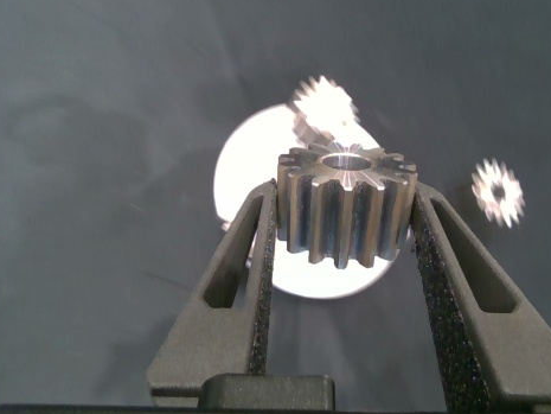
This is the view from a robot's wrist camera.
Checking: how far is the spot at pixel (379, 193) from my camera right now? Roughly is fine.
4 in.
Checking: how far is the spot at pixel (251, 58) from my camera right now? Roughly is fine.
12 in.
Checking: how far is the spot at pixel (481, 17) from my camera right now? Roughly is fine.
15 in.
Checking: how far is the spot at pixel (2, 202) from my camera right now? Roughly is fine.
9 in.
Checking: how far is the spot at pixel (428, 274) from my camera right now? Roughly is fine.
4 in.
